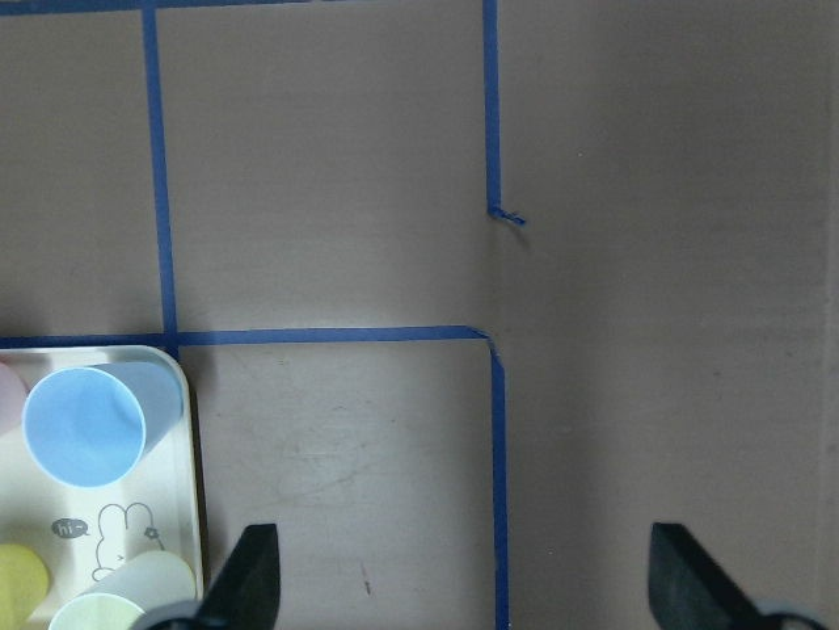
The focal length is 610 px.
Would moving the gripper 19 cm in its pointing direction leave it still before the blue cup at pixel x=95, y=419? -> Yes
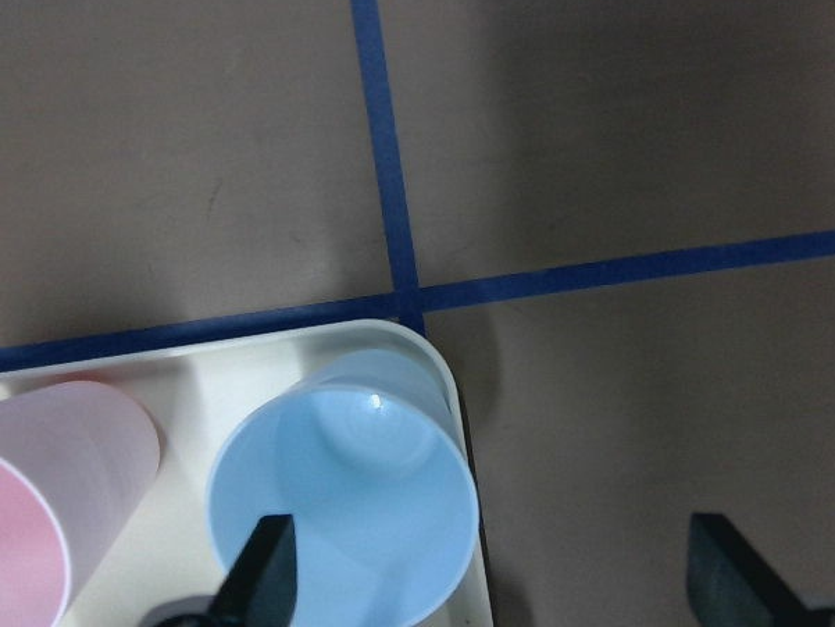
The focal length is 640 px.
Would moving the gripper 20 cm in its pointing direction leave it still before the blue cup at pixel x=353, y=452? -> No
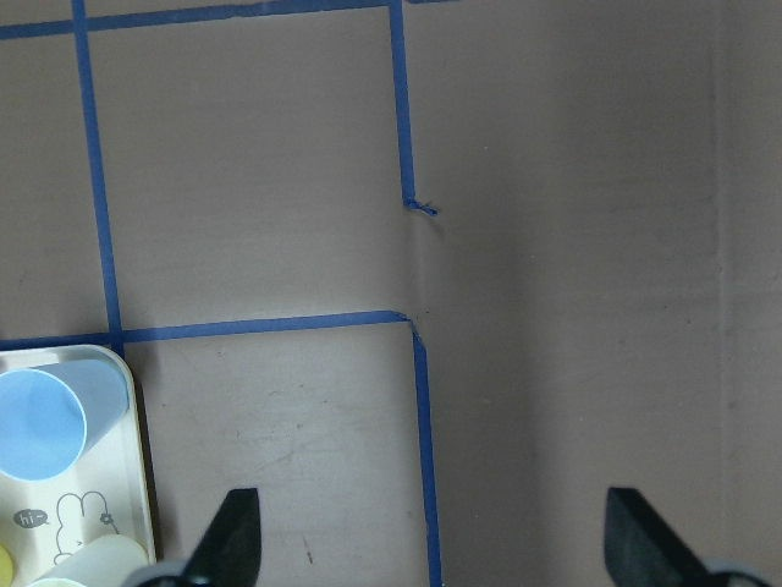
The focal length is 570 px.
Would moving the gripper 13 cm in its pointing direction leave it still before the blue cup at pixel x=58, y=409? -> Yes
